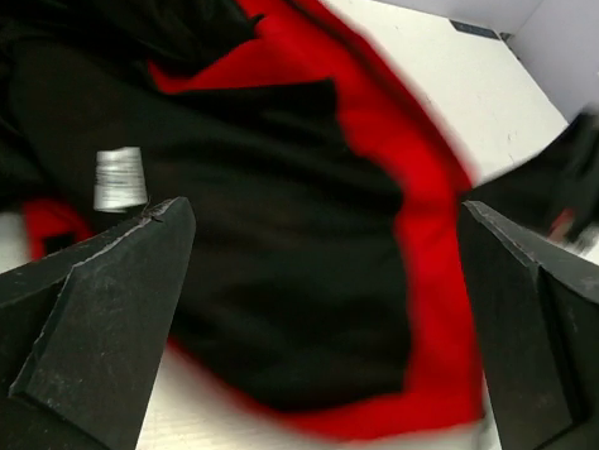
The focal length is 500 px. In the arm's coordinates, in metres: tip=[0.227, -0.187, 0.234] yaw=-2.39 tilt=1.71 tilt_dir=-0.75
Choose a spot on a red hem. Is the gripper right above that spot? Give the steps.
Red hem: at (432, 228)
Spot straight below the gripper: (176, 435)
Offset right in the picture ≈ 0.137 m
Offset up in the picture ≈ 0.136 m
Picture right, in the arm's axes = (cos(yaw), sin(yaw)) = (cos(-2.39), sin(-2.39)) = (-0.731, -0.683)
Picture up, in the arm's axes = (-sin(yaw), cos(yaw)) = (0.683, -0.731)
Move = offset right · picture right + offset up · picture up = 0.137 · (-0.731, -0.683) + 0.136 · (0.683, -0.731) = (-0.007, -0.193) m
Goal = tip + move = (0.227, -0.187) + (-0.007, -0.193) = (0.220, -0.380) m
Length of the move = √((-0.007)² + (-0.193)²) = 0.193 m
Lined up (within 0.02 m)? 0.193 ≥ 0.02, so no
